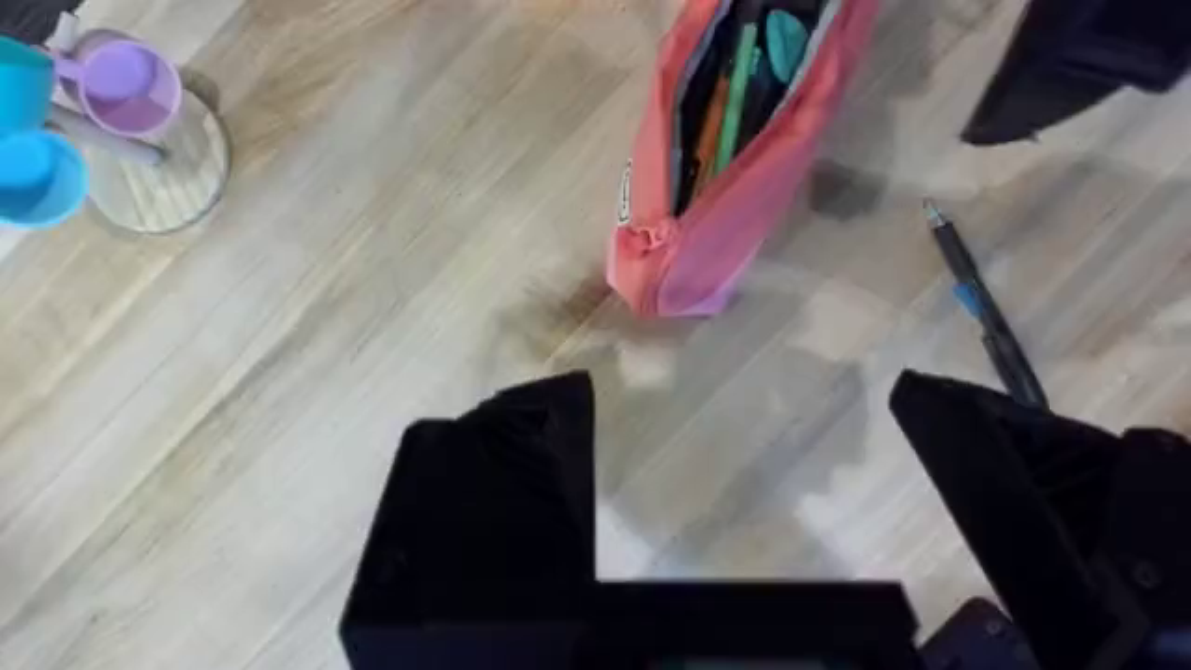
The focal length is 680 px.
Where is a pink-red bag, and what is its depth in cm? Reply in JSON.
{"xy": [680, 259], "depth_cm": 35.4}
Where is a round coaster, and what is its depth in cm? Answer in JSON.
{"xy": [151, 198], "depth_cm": 45.4}
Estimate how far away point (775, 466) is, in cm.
42.6
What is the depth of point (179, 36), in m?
0.465
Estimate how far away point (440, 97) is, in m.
0.449
